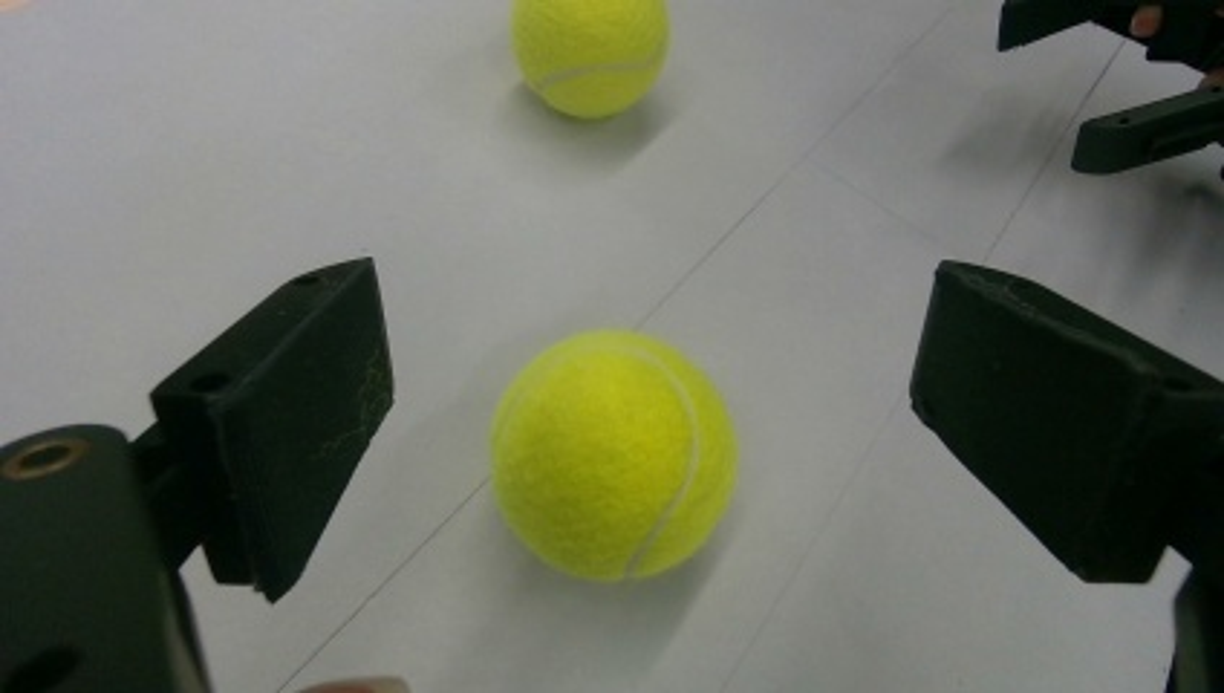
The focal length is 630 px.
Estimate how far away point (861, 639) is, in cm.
18.9
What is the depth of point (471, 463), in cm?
19.8
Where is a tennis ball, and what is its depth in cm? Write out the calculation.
Position in the image: (613, 437)
Edge pixels: (613, 333), (613, 578)
Apparent span = 578 − 333 = 245 px
True span ≈ 6.1 cm
Distance from the camera = focal length × true span / apparent span = 630 × 6.1 / 245 = 15.7 cm
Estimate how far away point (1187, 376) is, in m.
0.07
